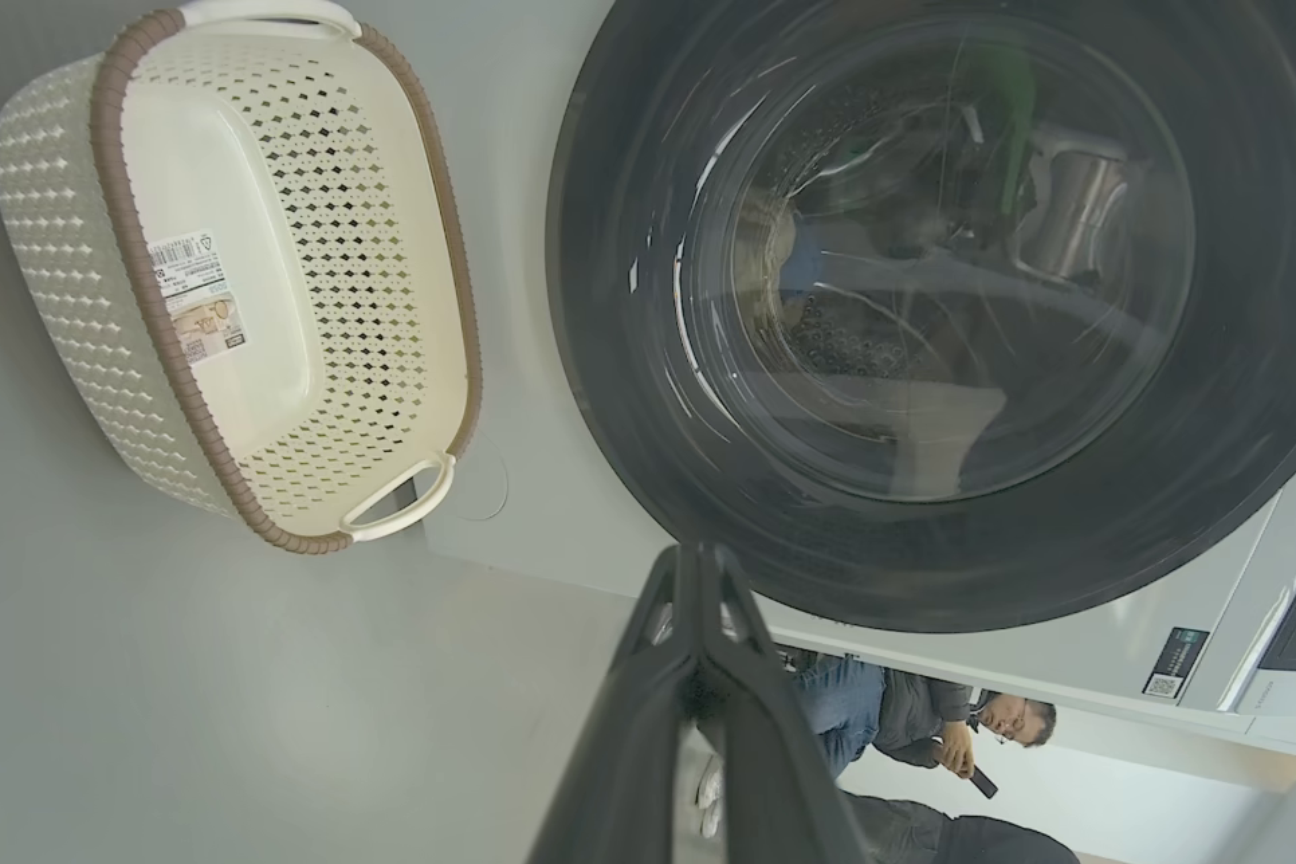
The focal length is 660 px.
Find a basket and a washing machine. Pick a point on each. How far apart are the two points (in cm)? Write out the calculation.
Basket: at (219, 176), depth ~ 42.6 cm
Washing machine: at (1018, 303), depth ~ 42.0 cm
Gap across the image ~ 53.4 cm
Depth gap = 42.6 - 42.0 = 0.6 cm
Total distance = sqrt(gap across the image**2 + depth gap**2) = sqrt(53.4**2 + 0.6**2) = 53.4 cm
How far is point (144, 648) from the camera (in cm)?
42.7
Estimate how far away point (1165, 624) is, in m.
0.45
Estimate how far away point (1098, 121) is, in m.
0.35
